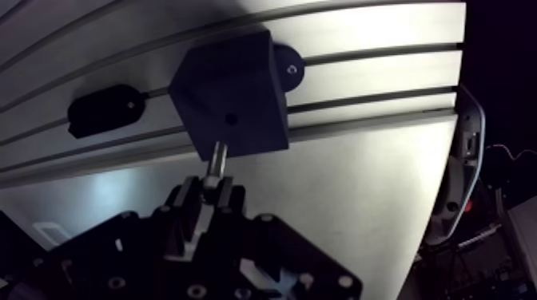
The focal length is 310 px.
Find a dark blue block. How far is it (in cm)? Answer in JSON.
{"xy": [224, 89], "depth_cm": 20.7}
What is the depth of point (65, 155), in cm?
36.0
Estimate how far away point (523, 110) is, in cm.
131.9
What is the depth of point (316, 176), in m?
0.354
